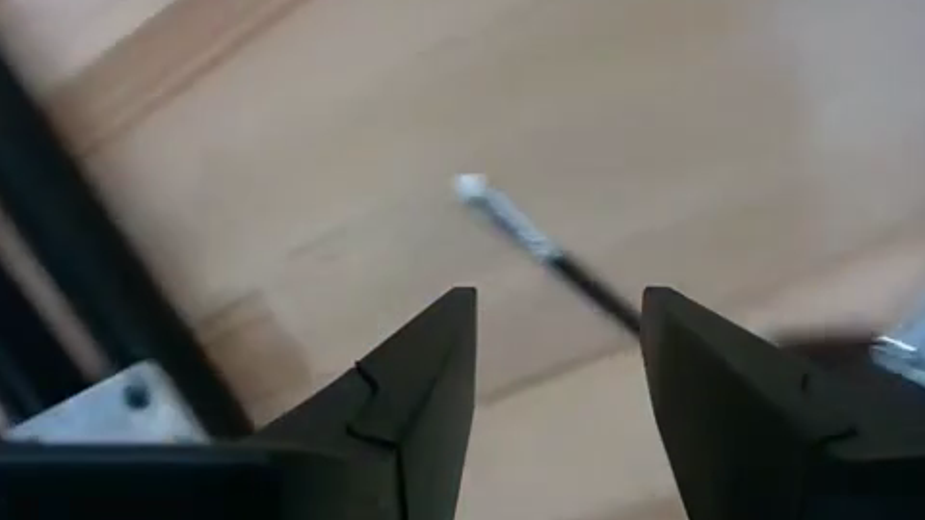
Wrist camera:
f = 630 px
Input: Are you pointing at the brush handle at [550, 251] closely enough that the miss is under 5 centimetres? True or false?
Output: True
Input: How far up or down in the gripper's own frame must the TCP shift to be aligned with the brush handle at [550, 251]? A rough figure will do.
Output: The gripper's vertical error to the brush handle at [550, 251], expressed in its own frame, is 3 centimetres down.
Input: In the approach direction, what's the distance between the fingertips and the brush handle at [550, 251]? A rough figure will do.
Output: For the fingertips to be even with the brush handle at [550, 251], the arm must advance 9 centimetres.
